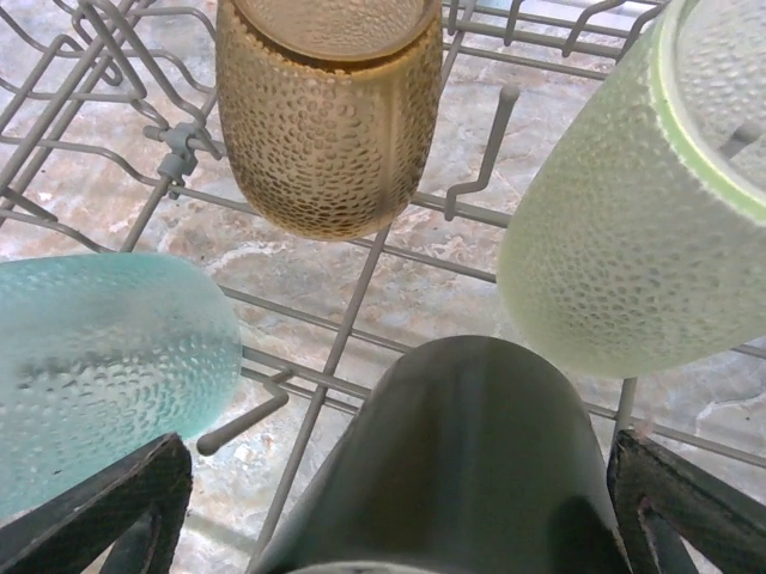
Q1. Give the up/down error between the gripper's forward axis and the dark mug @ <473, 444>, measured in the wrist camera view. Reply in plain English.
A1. Roughly 0.4 centimetres up.

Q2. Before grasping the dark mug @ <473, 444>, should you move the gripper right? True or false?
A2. true

